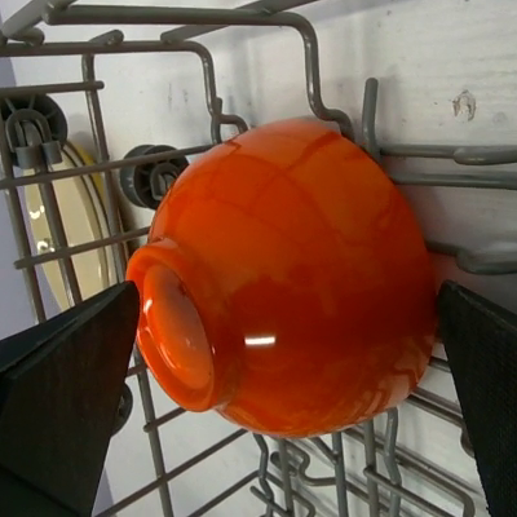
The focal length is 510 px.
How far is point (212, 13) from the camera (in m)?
0.127
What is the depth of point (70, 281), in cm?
19.6
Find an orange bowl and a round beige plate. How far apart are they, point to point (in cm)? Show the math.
Orange bowl: at (283, 277), depth ~ 12.6 cm
Round beige plate: at (79, 200), depth ~ 36.1 cm
Difference in the image plane ~ 15.0 cm
Depth difference = 36.1 - 12.6 = 23.5 cm
Straight-line distance = sqrt(difference in the image plane**2 + depth difference**2) = sqrt(15.0**2 + 23.5**2) = 27.9 cm
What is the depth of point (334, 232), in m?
0.130
